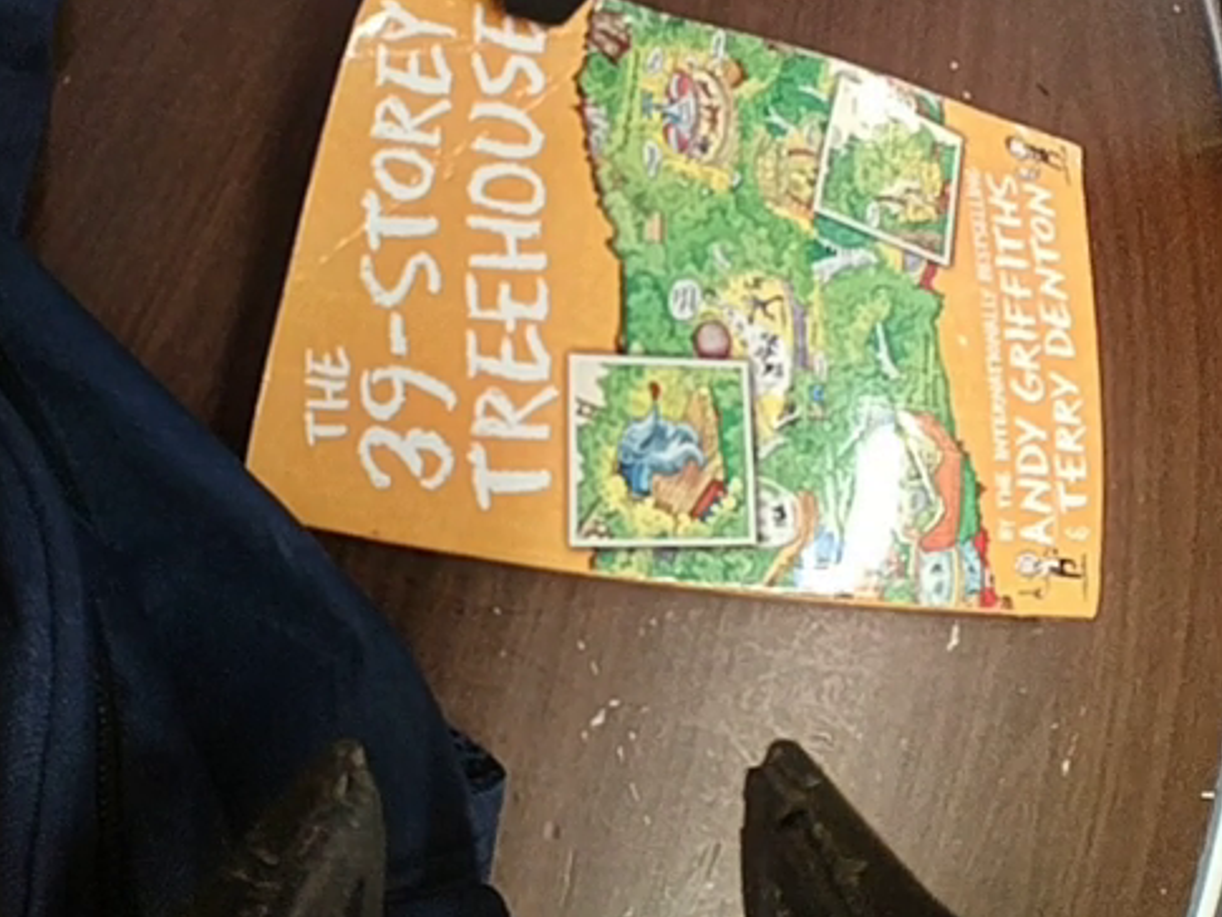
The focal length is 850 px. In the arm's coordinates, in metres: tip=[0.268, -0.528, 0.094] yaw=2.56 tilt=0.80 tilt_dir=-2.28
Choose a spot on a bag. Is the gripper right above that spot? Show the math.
Bag: pixel (41, 653)
Spot straight below the gripper: (510, 731)
Gap right in the image ≈ -0.065 m
Gap up in the image ≈ 0.011 m
Image right, in the arm's axes = (cos(yaw), sin(yaw)) = (cos(2.56), sin(2.56)) = (-0.836, 0.549)
Image up, in the arm's axes = (-sin(yaw), cos(yaw)) = (-0.549, -0.836)
Move = gap right × image right + gap up × image up = -0.065 × (-0.836, 0.549) + 0.011 × (-0.549, -0.836) = (0.048, -0.045) m
New position = tip + move = (0.268, -0.528) + (0.048, -0.045) = (0.316, -0.573) m
Length of the move = √(0.048² + (-0.045)²) = 0.066 m
Lined up (within 0.02 m)? 0.066 ≥ 0.02, so no
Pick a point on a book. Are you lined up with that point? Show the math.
Book: pixel (673, 301)
Spot straight below the gripper: (510, 731)
Gap right in the image ≈ 0.031 m
Gap up in the image ≈ 0.088 m
Image right, in the arm's axes = (cos(yaw), sin(yaw)) = (cos(2.56), sin(2.56)) = (-0.836, 0.549)
Image up, in the arm's axes = (-sin(yaw), cos(yaw)) = (-0.549, -0.836)
Move = gap right × image right + gap up × image up = 0.031 × (-0.836, 0.549) + 0.088 × (-0.549, -0.836) = (-0.074, -0.057) m
New position = tip + move = (0.268, -0.528) + (-0.074, -0.057) = (0.194, -0.585) m
Length of the move = √((-0.074)² + (-0.057)²) = 0.093 m
Lined up (within 0.02 m)? 0.093 ≥ 0.02, so no
